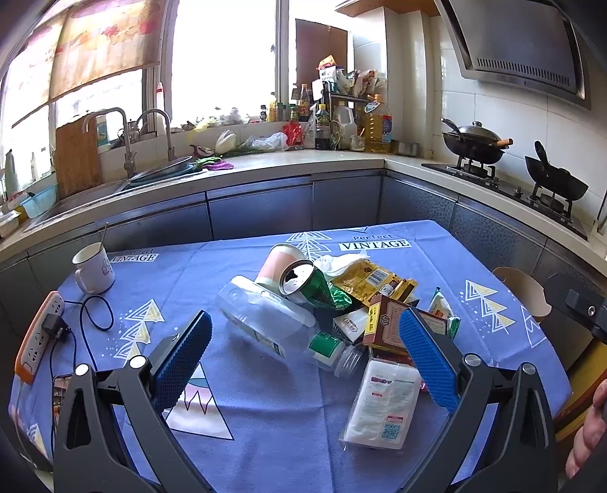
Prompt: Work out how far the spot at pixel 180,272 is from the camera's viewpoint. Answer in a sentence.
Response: The spot at pixel 180,272 sits 43.7 centimeters from the camera.

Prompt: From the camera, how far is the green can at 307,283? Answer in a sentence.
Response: Seen from the camera, the green can at 307,283 lies at a depth of 27.1 centimeters.

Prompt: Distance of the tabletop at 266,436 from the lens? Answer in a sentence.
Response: The depth of the tabletop at 266,436 is 19.1 centimeters.

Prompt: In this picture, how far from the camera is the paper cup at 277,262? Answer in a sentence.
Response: The estimated depth of the paper cup at 277,262 from the camera is 35.7 centimeters.

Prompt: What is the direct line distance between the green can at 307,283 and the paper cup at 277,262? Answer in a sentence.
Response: The distance of the green can at 307,283 from the paper cup at 277,262 is about 9.9 centimeters.

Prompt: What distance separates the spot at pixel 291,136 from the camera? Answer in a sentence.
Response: Seen from the camera, the spot at pixel 291,136 lies at a depth of 114.3 centimeters.

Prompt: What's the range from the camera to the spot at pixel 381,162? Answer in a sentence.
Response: The z-distance from the camera to the spot at pixel 381,162 is 94.5 centimeters.

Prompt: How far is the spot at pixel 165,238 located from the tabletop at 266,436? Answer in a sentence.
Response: Measured point to point, the spot at pixel 165,238 and the tabletop at 266,436 are 64.6 centimeters apart.

